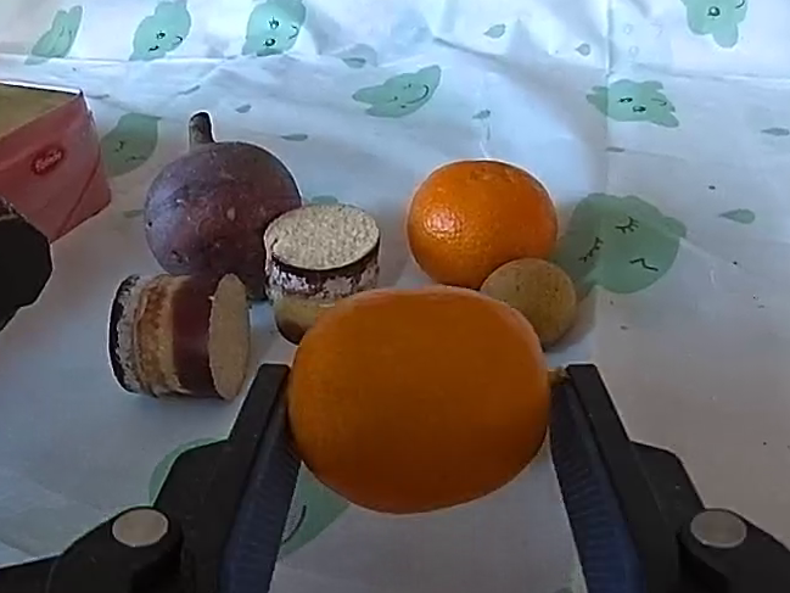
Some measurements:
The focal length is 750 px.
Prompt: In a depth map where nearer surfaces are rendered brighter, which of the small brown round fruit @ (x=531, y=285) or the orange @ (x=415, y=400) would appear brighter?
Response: the orange

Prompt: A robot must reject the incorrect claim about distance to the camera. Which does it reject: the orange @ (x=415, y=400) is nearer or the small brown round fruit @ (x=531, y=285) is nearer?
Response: the small brown round fruit is nearer

